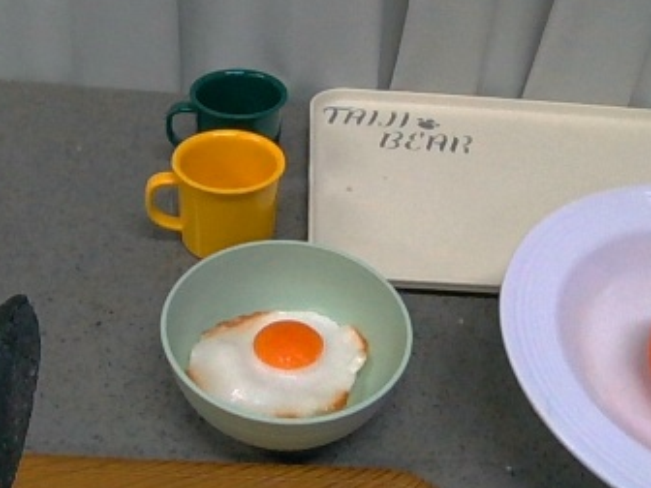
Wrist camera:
### Would you say the plate at [597, 268] is less than 30 inches from the gripper's fingertips? Reply YES or NO.
YES

